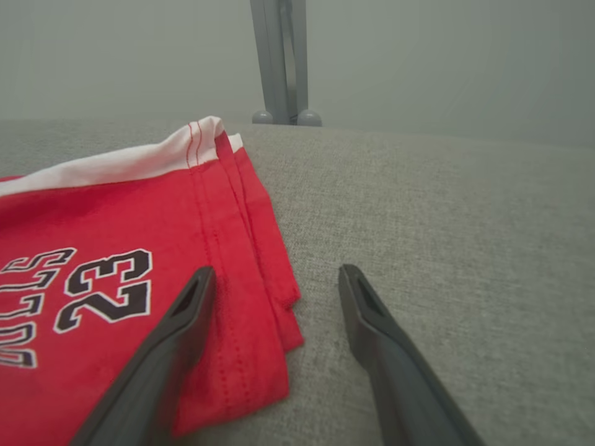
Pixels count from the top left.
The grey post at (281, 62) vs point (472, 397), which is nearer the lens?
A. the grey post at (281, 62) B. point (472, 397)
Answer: B
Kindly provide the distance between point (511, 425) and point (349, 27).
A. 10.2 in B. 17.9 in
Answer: B
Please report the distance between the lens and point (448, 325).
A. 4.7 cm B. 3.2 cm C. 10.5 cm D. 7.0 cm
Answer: C
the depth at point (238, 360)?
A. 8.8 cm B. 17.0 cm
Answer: A
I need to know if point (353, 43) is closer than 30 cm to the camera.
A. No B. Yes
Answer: A
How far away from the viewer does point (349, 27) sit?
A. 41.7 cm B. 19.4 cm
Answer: A
